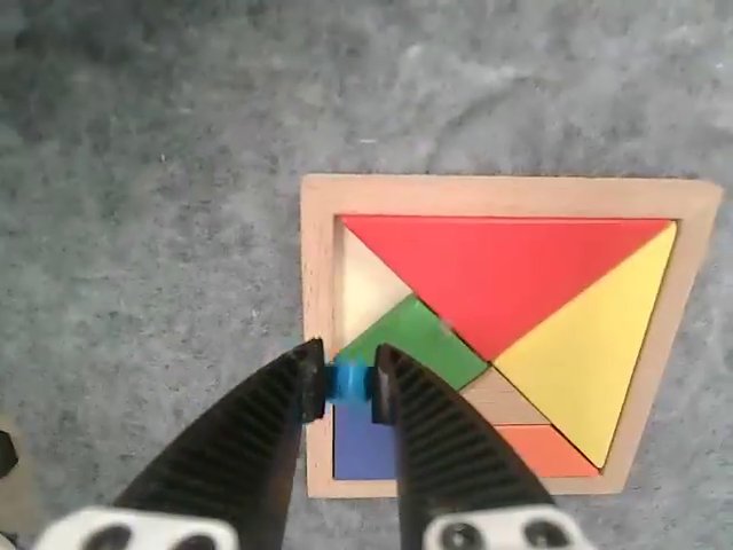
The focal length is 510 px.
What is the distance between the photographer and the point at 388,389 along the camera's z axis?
0.115 meters

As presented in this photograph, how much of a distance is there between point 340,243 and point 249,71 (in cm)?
5.3

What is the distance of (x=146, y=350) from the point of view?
16.8 centimetres

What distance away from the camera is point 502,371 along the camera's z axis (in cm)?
16.9

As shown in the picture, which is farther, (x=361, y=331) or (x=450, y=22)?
(x=361, y=331)

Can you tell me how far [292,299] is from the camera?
0.539ft

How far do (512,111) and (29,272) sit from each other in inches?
5.87

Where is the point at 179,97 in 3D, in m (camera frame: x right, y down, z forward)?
(-0.053, -0.047, 0.138)

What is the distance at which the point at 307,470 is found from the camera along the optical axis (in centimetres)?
18.6

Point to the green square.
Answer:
(412,335)

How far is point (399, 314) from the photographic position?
159mm

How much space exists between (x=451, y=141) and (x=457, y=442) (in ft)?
0.284

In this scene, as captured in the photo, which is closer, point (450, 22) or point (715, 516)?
point (450, 22)

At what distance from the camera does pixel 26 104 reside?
136 mm

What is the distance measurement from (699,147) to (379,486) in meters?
0.153

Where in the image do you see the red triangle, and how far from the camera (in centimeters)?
(493,269), 15.4 centimeters

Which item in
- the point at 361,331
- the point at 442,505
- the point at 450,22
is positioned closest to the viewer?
the point at 442,505

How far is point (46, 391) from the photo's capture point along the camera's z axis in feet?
0.566

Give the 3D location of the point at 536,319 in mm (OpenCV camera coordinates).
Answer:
(50, 14, 162)
